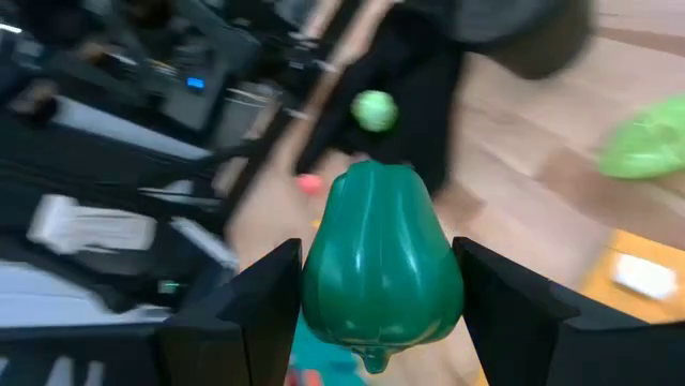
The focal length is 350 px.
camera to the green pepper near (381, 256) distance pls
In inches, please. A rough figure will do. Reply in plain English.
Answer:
Depth: 3 in.
